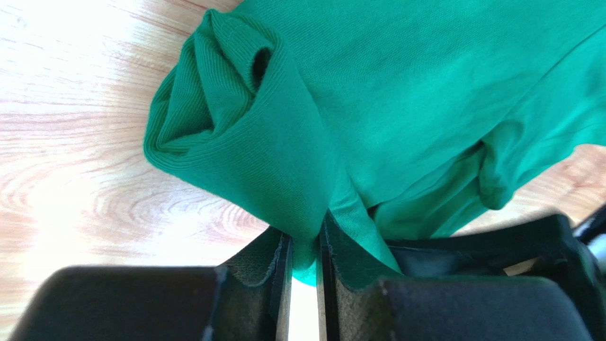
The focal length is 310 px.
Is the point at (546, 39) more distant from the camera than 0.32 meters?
No

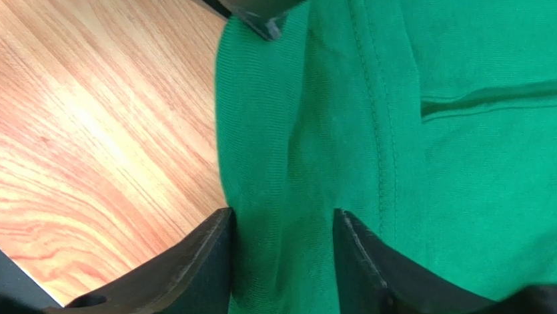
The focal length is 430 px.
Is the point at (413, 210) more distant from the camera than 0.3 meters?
No

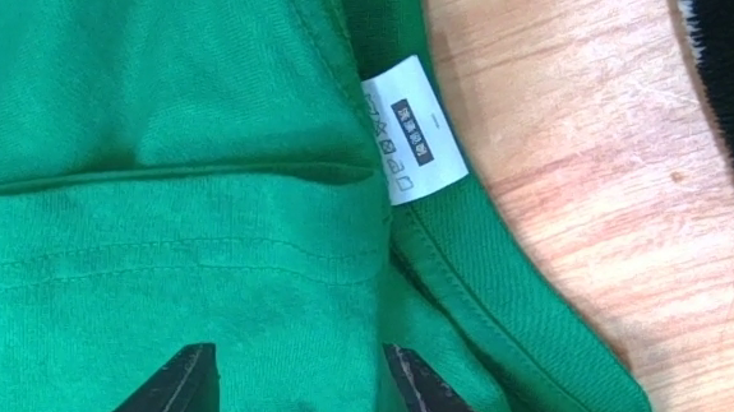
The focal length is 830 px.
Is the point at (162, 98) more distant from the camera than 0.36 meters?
No

